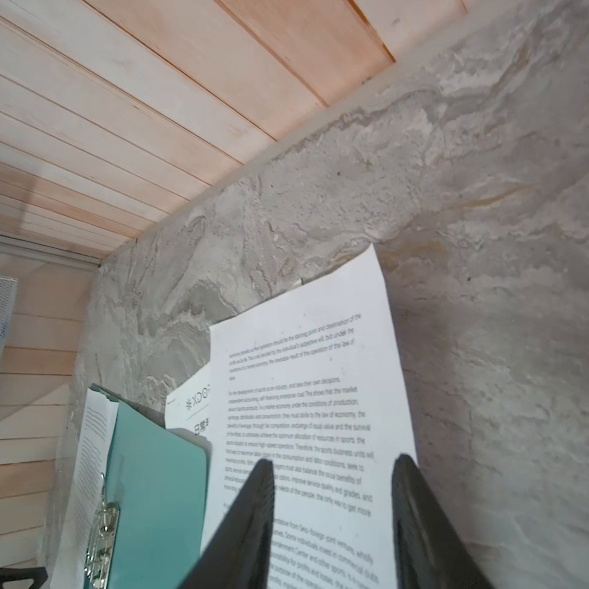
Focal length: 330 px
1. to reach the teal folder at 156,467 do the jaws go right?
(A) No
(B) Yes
A
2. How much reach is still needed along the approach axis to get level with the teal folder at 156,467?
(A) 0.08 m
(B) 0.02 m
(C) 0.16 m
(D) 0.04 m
C
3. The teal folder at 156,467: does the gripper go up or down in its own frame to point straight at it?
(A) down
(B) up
A
